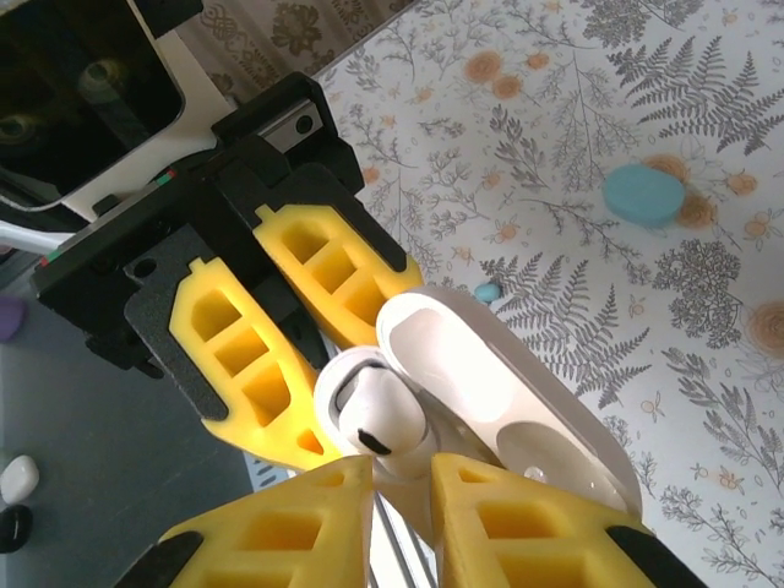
Applying a synthetic depth-of-field filter focused right near the lens, which would lose less detail, the open lid at pixel <502, 392> or the tiny teal earbud at pixel <489, 293>? Answer in JSON.
Answer:
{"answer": "the open lid"}
To bring the teal case at pixel <646, 195> to the middle of the view, should the image content be dragged left or right? Answer in JSON.
Answer:
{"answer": "left"}
